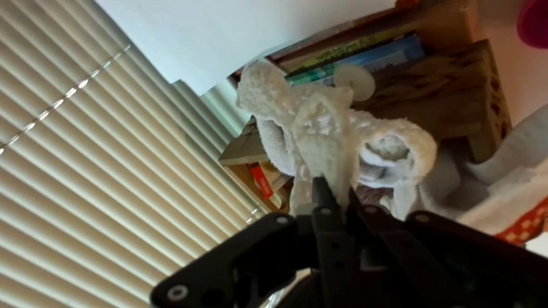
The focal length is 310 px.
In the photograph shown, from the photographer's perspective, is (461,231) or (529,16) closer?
(461,231)

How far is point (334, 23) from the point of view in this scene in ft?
0.88

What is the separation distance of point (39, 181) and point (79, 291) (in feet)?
0.43

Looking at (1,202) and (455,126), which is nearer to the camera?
(455,126)

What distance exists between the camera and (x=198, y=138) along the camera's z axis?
0.49 m

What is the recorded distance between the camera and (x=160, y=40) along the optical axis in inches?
14.76

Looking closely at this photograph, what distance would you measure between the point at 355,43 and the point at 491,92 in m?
0.14

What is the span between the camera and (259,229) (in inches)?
4.49

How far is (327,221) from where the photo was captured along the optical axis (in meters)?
0.12

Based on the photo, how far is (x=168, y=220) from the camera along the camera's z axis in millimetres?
441

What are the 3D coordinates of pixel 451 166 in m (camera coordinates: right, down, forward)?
(0.138, 0.008, 0.247)

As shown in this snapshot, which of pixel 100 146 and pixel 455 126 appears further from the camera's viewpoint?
pixel 100 146

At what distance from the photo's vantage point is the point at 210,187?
496mm

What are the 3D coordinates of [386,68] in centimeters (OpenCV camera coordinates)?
(11.8, -9.5, 33.8)

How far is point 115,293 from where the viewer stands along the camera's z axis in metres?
0.38

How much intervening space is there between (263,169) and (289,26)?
0.681 feet

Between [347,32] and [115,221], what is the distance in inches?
14.06
